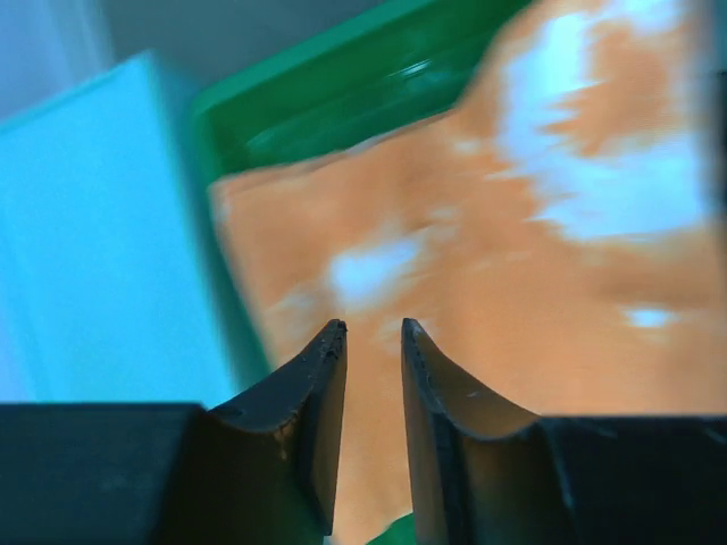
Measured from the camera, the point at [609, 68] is 18 cm away.
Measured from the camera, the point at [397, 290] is 24 cm away.
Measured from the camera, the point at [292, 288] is 24 cm away.
